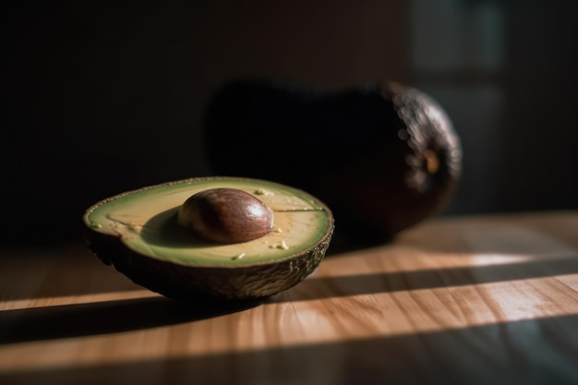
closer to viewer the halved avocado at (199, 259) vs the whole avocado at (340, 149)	halved avocado
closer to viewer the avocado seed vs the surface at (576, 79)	avocado seed
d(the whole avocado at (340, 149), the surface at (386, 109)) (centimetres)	3.0
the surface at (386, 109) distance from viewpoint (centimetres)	49.5
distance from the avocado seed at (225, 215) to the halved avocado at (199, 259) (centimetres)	2.2
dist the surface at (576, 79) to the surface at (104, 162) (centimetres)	28.1
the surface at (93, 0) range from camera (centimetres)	55.4
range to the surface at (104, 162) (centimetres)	56.8
